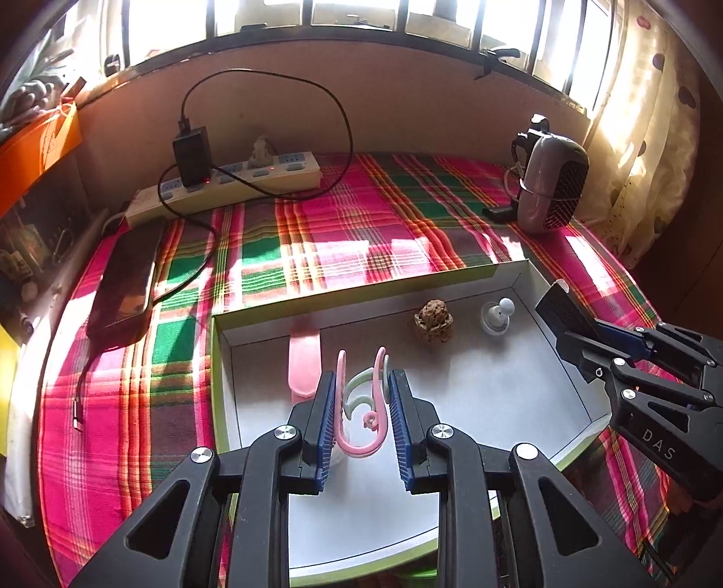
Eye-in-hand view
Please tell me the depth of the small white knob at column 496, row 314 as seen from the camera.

The scene depth at the small white knob at column 496, row 314 is 18.1 centimeters.

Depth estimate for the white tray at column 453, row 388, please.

From the viewpoint of this photo, the white tray at column 453, row 388 is 16.5 centimeters away.

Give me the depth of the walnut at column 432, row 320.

The camera is separated from the walnut at column 432, row 320 by 16.4 centimeters.

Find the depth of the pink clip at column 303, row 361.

The pink clip at column 303, row 361 appears at a camera distance of 14.4 centimeters.

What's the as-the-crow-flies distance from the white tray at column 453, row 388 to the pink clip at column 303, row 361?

The estimated distance from the pink clip at column 303, row 361 to the white tray at column 453, row 388 is 9.4 centimeters.

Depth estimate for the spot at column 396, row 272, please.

Measured from the camera, the spot at column 396, row 272 is 22.7 centimeters away.

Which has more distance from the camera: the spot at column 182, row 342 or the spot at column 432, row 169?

Seen from the camera, of the spot at column 432, row 169 and the spot at column 182, row 342 the further one is the spot at column 432, row 169.

